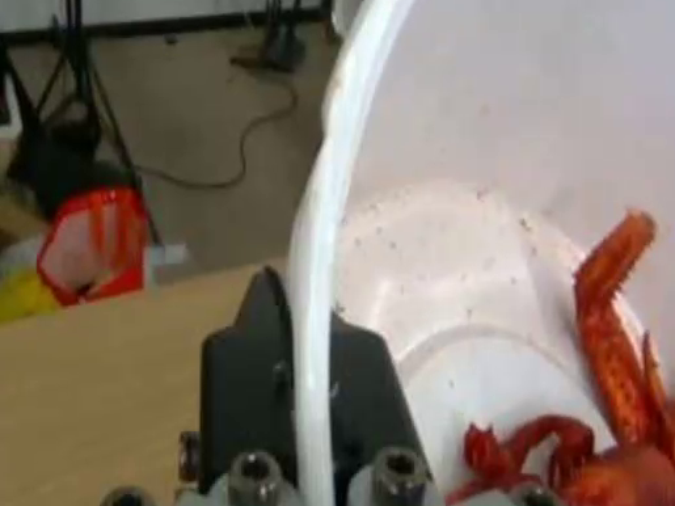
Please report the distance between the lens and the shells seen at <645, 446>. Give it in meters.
0.202 meters

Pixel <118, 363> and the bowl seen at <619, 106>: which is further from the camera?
pixel <118, 363>

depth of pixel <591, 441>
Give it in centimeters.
20.1 centimeters

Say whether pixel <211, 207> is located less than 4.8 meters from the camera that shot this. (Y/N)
Y

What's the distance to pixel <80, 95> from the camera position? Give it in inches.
80.6 inches

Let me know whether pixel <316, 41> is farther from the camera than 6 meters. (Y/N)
N

